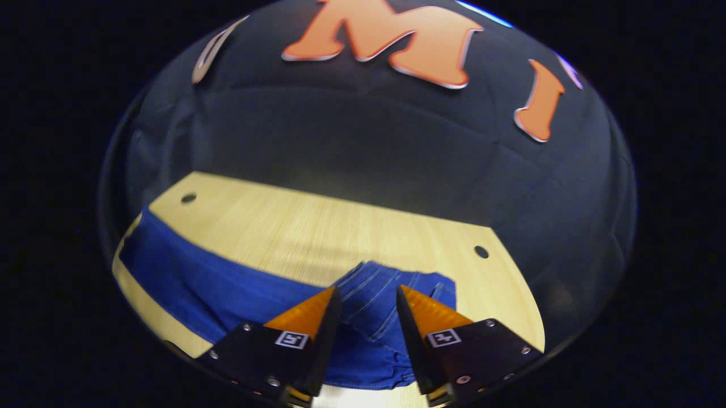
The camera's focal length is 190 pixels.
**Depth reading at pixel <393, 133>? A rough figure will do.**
345 millimetres

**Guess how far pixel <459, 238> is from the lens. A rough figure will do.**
427 millimetres

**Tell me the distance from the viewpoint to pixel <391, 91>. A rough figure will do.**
278 millimetres

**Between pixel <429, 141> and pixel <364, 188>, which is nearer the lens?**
Pixel <429, 141>

